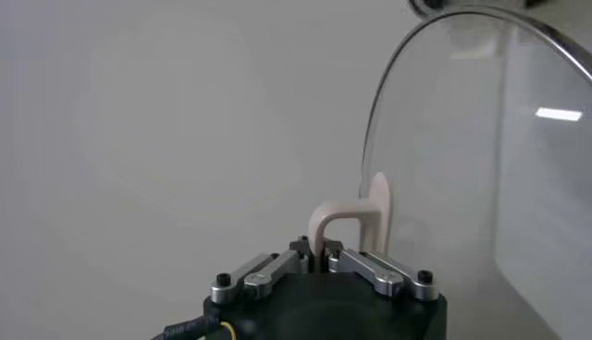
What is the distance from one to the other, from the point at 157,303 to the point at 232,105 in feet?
1.653

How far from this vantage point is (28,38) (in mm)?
621

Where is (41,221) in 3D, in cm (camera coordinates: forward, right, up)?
(70.5, -60.5, -11.4)

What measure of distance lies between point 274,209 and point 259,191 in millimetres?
48

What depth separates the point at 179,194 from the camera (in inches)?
25.49

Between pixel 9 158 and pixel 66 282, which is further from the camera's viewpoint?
pixel 66 282

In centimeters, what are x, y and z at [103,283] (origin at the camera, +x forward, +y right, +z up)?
(72.1, -47.0, -26.4)

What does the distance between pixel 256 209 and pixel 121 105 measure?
0.353m

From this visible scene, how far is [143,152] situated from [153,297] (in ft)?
1.140

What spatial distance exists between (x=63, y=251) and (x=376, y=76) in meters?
0.807

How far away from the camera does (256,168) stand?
2.019ft

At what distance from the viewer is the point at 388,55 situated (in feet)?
1.780

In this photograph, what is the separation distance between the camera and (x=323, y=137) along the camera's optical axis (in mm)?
588

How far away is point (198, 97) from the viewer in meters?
0.596

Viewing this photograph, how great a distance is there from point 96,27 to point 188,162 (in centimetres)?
31.7

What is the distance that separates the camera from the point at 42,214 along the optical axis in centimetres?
70.1

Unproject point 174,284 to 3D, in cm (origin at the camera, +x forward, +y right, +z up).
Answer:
(70.0, -28.9, -25.8)

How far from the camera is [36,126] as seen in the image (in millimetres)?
654

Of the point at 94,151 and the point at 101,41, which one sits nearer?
the point at 101,41

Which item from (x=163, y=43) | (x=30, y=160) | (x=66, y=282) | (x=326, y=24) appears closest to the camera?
(x=326, y=24)

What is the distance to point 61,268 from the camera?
0.727 metres

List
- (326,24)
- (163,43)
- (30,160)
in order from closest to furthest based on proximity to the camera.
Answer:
(326,24)
(163,43)
(30,160)

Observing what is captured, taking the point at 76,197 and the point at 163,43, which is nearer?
the point at 163,43
